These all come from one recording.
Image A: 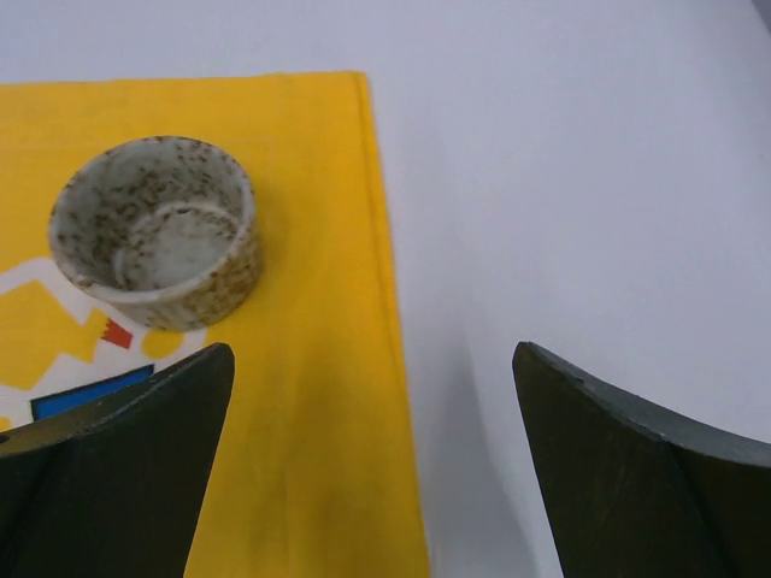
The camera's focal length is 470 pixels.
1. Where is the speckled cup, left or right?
left
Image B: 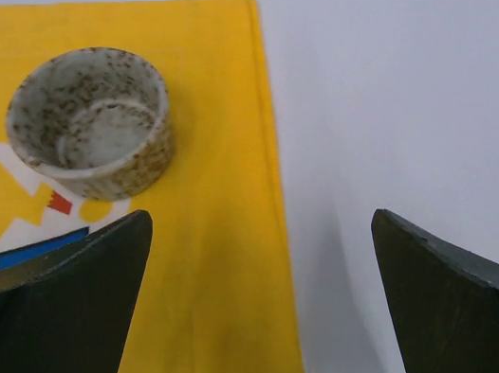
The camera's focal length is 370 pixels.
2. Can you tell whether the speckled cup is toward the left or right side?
left
